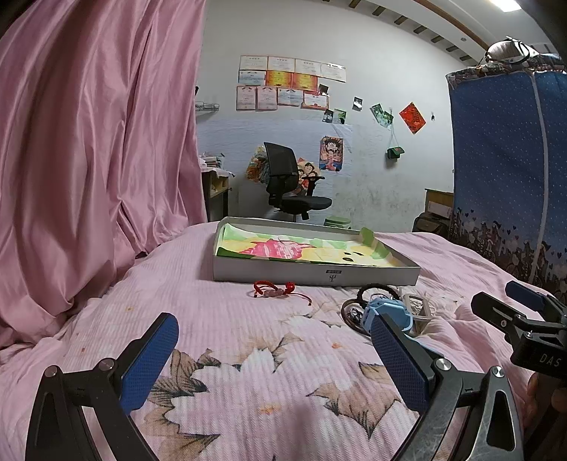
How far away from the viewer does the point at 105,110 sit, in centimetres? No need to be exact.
42 centimetres.
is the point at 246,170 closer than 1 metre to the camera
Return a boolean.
False
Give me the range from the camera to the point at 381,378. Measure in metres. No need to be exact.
0.12 metres.
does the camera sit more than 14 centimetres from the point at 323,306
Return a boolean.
True
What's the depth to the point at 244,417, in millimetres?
97 millimetres.
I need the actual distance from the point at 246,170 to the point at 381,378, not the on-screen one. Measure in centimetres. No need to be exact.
226 centimetres.
